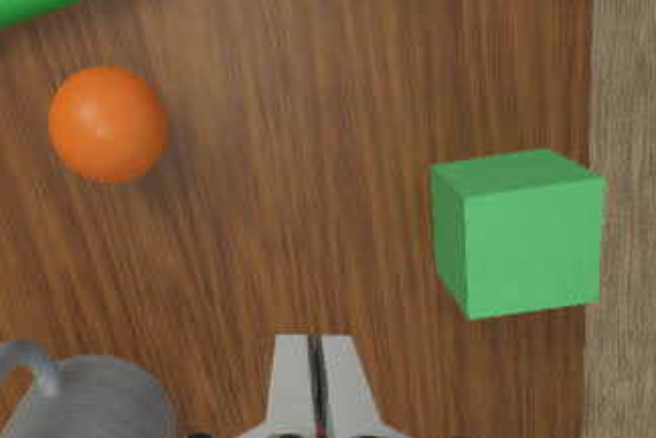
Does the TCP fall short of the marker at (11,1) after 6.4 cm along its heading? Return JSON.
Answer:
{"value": true}
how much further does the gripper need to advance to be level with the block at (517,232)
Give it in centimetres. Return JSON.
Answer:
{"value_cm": 8.3}
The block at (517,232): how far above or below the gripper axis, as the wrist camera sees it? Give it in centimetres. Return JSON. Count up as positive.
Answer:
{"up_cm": 0.4}
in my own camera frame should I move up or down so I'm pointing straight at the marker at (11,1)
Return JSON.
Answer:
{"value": "up"}
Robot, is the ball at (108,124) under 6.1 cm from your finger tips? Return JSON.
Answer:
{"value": false}
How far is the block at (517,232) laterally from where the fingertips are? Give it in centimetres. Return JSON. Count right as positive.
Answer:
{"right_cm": 7.8}
